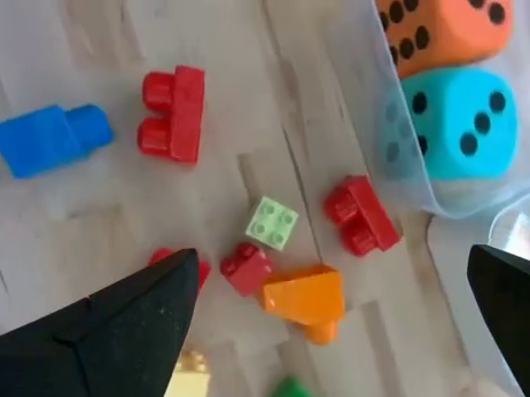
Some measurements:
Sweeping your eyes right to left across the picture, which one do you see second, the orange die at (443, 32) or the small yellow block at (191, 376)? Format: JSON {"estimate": "the small yellow block"}
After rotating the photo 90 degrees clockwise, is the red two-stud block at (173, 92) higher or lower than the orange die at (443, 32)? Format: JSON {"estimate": "higher"}
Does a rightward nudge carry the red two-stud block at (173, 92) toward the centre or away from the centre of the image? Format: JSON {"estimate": "toward the centre"}
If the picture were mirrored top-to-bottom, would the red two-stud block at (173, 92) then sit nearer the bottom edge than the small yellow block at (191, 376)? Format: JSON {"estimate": "yes"}
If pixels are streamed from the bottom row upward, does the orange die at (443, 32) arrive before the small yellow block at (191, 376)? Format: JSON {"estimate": "no"}
